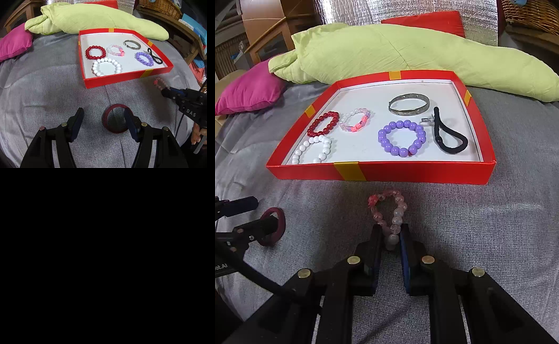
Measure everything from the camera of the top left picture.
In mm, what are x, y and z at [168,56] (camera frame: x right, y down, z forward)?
(311, -156, 263)

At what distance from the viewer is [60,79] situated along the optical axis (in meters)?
0.16

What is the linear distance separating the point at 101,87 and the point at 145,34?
40.4 cm

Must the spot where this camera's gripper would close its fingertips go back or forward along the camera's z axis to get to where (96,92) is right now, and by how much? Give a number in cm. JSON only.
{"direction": "forward", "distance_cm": 1.9}

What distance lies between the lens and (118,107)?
13.5cm

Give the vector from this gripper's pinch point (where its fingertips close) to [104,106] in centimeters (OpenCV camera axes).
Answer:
(0.2, -0.5, 0.5)

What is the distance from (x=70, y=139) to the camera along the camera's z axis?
0.06 metres

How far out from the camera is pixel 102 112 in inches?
5.11

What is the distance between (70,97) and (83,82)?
0.04 metres

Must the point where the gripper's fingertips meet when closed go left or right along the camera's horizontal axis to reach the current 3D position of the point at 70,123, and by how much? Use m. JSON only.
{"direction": "left", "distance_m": 0.036}

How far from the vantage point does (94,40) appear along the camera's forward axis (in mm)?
251

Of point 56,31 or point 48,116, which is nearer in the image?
point 48,116

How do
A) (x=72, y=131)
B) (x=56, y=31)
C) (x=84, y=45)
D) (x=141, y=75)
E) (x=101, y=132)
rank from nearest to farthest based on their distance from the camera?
1. (x=72, y=131)
2. (x=101, y=132)
3. (x=141, y=75)
4. (x=84, y=45)
5. (x=56, y=31)

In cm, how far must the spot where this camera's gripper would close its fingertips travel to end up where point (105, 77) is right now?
5.5

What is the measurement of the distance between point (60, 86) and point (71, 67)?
59 mm

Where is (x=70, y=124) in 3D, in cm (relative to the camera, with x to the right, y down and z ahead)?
(-3.7, 4.0, 7.8)

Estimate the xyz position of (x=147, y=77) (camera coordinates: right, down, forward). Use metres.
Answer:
(0.107, -0.027, 0.172)

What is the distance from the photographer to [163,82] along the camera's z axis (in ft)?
0.55

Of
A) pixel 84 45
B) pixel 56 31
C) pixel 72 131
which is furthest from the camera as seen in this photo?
pixel 56 31

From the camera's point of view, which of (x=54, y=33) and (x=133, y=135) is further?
(x=54, y=33)

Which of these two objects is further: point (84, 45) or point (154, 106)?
point (84, 45)

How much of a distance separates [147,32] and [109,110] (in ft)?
1.46

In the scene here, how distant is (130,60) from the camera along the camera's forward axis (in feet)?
0.64

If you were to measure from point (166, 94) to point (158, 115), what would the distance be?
0.05 m

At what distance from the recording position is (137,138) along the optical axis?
2.46 inches

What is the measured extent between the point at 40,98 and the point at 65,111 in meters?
0.07

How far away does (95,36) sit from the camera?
268 mm
